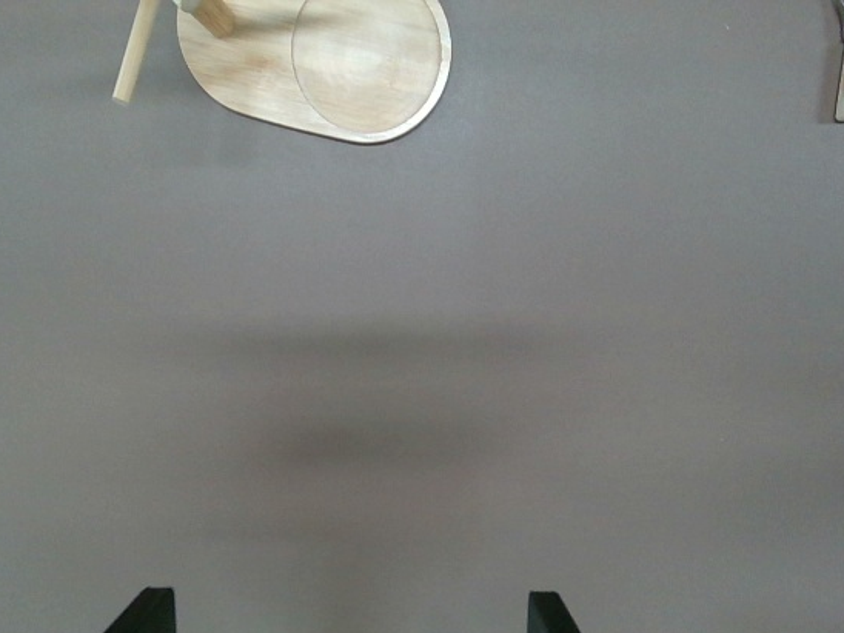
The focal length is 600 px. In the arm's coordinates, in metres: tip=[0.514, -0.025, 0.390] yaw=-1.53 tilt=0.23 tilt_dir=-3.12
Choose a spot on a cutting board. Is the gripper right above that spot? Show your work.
Cutting board: pixel (350, 70)
Going straight down, the gripper lands at: (380, 308)
Gap right in the picture ≈ -0.020 m
Gap up in the picture ≈ 0.196 m
Picture right, in the arm's axes = (cos(yaw), sin(yaw)) = (cos(-1.53), sin(-1.53)) = (0.041, -0.999)
Picture up, in the arm's axes = (-sin(yaw), cos(yaw)) = (0.999, 0.041)
Move = gap right * picture right + gap up * picture up = -0.020 * (0.041, -0.999) + 0.196 * (0.999, 0.041) = (0.195, 0.028) m
New position = tip + move = (0.514, -0.025) + (0.195, 0.028) = (0.709, 0.003) m
Distance to move = sqrt(0.195^2 + 0.028^2) = 0.197 m
Lined up (within 0.02 m)? 0.197 >= 0.02, so no
